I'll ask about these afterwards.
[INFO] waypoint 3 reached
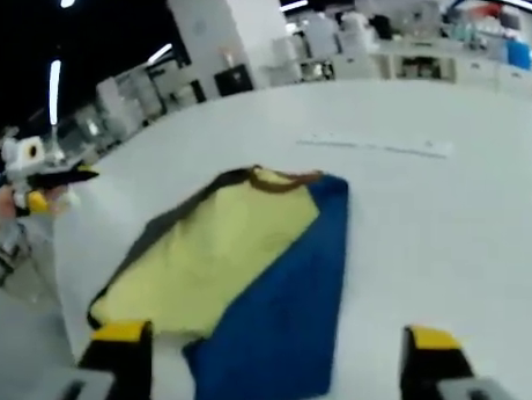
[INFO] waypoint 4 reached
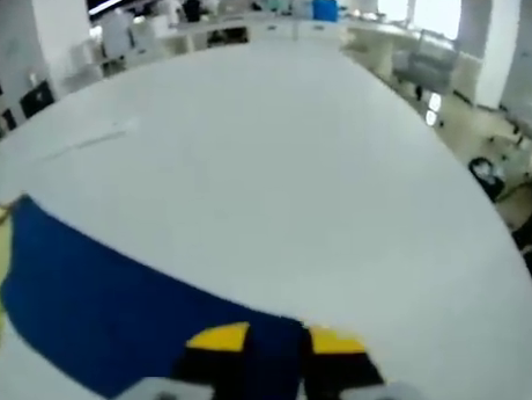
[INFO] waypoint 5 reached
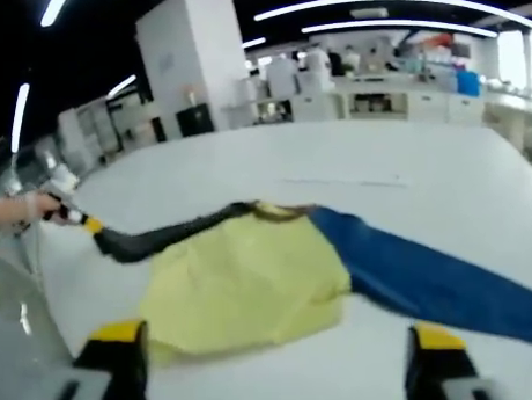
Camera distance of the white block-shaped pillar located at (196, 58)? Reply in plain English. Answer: About 247.1 cm from the camera.
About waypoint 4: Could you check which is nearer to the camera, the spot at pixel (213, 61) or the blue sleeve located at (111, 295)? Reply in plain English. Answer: The blue sleeve located at (111, 295) is closest.
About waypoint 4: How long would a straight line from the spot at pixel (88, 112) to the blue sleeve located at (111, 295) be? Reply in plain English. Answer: The distance is about 54.8 cm.
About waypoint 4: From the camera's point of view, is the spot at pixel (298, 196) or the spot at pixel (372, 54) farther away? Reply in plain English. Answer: The spot at pixel (372, 54), by depth.
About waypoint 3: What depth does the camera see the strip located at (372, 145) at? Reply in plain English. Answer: Looks like 40.5 cm.
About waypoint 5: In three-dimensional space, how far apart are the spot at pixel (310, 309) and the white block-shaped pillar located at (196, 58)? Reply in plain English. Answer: My estimate is 299.8 cm.
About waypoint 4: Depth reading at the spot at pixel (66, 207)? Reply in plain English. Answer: About 22.5 cm from the camera.
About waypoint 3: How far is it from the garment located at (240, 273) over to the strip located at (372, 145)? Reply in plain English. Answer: It comes to 32.3 cm.
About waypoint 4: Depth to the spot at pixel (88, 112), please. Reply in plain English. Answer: Close to 46.8 cm.
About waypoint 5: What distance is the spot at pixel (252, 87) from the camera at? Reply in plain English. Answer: 258.3 cm, roughly.
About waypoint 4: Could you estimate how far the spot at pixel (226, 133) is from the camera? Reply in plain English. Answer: Close to 29.0 cm.
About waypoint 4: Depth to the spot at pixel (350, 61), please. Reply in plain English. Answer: Roughly 54.0 cm from the viewpoint.
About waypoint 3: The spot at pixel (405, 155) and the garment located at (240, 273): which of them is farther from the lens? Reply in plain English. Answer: The spot at pixel (405, 155) is the more distant one.
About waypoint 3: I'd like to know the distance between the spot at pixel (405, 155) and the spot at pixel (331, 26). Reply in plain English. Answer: Approximately 225.0 cm.
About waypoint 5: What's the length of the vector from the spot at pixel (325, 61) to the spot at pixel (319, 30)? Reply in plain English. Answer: They're about 219.7 cm apart.
